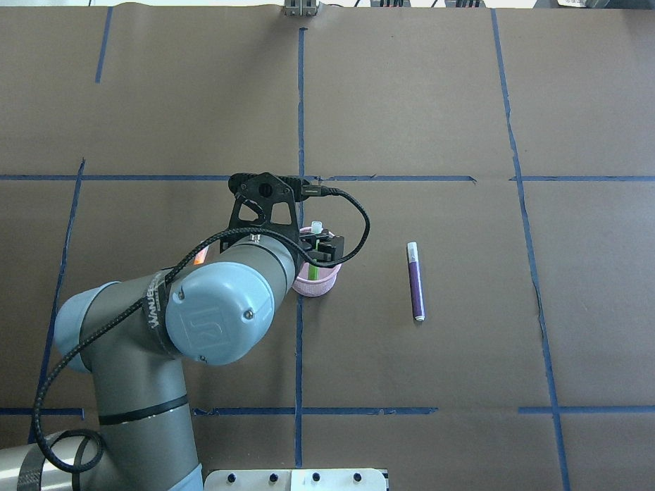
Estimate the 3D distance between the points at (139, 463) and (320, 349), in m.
0.412
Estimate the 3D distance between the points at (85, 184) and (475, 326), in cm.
72.2
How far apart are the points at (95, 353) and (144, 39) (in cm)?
78.8
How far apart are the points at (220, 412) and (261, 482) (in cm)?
11.9
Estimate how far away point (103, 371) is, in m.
0.411
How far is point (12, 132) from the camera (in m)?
0.929
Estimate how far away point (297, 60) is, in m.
0.989
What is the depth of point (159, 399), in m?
0.411
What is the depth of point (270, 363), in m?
0.782
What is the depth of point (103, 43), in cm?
99.6
